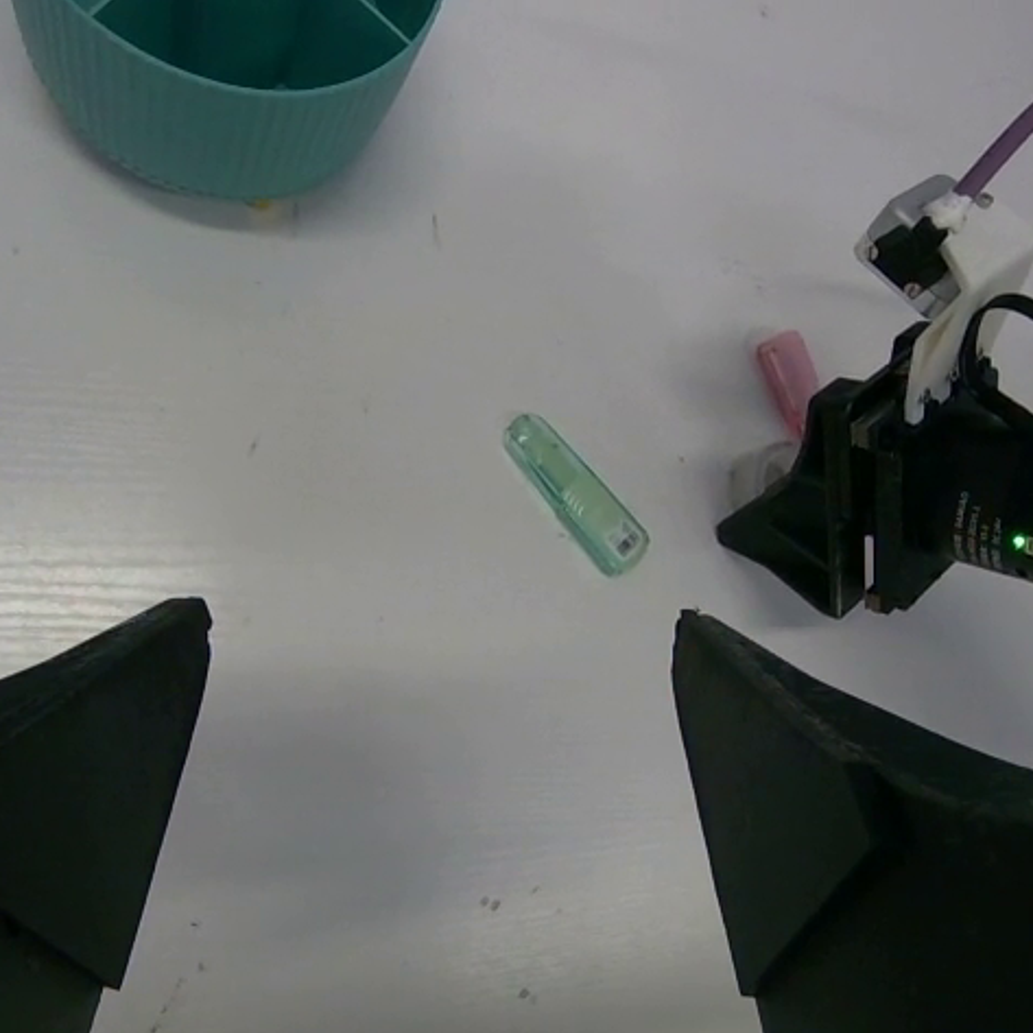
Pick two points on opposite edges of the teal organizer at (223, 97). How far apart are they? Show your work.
Actual size ≈ 12.2 cm
Edge pixels: (53, 99), (394, 99)
Apparent size = 394 - 53 = 341 px
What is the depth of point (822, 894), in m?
0.085
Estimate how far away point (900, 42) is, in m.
0.534
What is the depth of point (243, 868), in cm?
32.3
